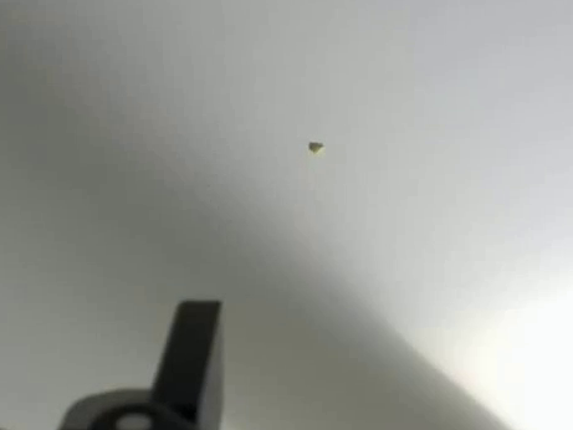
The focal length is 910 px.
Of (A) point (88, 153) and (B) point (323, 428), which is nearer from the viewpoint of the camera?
(A) point (88, 153)

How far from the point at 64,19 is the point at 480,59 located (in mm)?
153

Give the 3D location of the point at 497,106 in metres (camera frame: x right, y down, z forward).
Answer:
(0.080, -0.041, 0.347)

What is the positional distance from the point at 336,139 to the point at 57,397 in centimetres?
14.5

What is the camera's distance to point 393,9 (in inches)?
13.21

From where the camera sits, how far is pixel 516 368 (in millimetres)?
370

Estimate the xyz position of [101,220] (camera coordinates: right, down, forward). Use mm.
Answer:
(-69, 2, 339)

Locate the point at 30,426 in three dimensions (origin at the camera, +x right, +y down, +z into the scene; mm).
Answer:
(-99, 82, 352)

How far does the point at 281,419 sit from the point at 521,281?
111 millimetres

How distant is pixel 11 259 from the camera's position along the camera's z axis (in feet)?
1.109

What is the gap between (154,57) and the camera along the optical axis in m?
0.329

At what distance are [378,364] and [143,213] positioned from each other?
111mm

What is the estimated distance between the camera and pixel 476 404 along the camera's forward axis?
37.1 cm

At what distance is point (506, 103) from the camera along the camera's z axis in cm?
34.8

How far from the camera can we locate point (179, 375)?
13.0cm

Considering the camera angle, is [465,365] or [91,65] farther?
[465,365]

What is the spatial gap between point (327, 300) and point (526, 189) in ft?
0.291

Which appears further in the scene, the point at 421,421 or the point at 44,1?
the point at 421,421

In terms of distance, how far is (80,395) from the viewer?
35.2cm

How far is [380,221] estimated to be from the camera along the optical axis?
1.152 feet

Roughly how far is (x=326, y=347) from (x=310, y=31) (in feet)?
0.400
